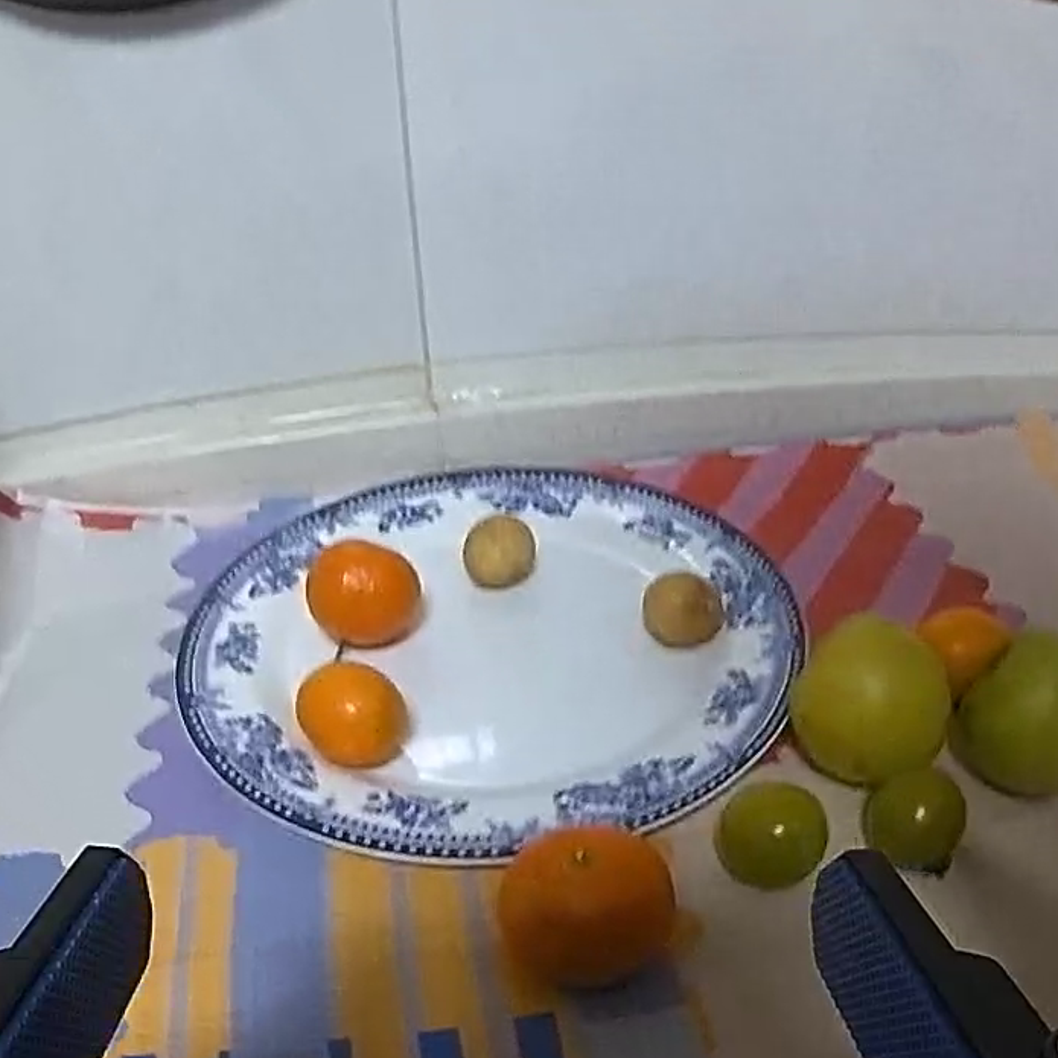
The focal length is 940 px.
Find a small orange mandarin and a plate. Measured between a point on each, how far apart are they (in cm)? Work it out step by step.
Small orange mandarin: at (360, 591), depth ≈ 31.5 cm
Plate: at (547, 714), depth ≈ 29.8 cm
Gap across the image ≈ 7.4 cm
Depth gap = 31.5 − 29.8 = 1.7 cm
Total distance = √(gap across the image² + depth gap²) = √(7.4² + 1.7²) = 7.6 cm
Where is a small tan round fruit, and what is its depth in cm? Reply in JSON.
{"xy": [495, 550], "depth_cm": 35.1}
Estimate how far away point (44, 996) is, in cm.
8.0
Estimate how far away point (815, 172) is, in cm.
37.3
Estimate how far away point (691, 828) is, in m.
0.26
